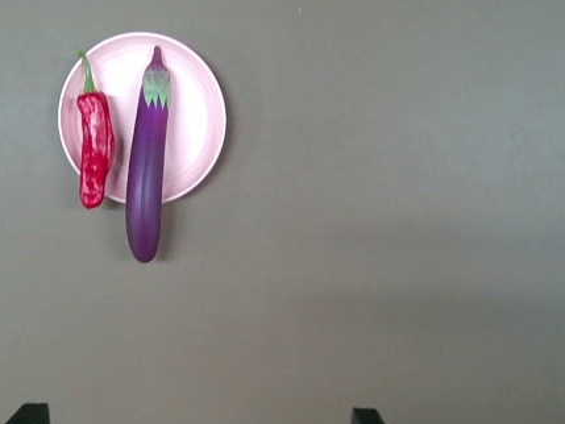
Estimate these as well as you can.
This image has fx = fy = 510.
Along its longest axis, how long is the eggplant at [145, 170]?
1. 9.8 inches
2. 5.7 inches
1. 9.8 inches
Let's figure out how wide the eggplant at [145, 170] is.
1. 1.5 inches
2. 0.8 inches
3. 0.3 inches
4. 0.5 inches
1. 1.5 inches
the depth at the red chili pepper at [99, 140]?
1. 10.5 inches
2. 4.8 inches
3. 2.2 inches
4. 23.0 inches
4. 23.0 inches
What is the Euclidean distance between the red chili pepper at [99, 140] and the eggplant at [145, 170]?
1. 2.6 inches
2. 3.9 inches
1. 2.6 inches
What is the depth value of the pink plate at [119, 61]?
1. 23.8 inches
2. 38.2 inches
1. 23.8 inches
